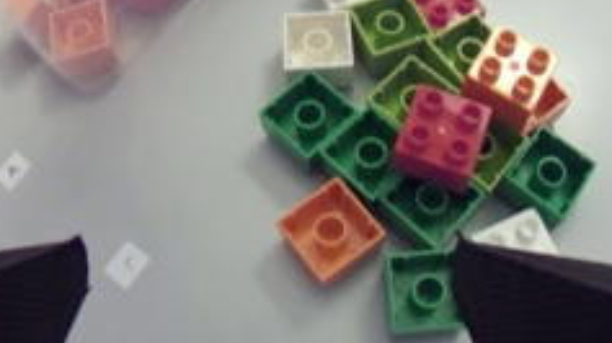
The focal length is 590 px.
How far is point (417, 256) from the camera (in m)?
0.215
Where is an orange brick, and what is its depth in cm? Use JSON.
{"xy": [331, 230], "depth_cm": 23.2}
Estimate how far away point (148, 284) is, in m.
0.246
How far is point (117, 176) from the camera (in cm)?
27.4
